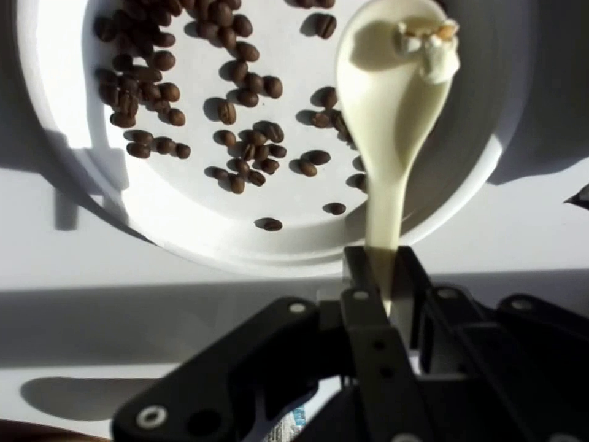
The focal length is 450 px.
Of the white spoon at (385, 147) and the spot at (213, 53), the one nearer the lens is the white spoon at (385, 147).
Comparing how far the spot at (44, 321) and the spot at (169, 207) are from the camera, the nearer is the spot at (169, 207).
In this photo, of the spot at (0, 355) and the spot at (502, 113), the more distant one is the spot at (0, 355).
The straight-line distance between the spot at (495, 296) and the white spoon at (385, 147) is 0.214 m.
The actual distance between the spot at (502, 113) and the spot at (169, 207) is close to 0.184 m.
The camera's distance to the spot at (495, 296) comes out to 0.315 m.
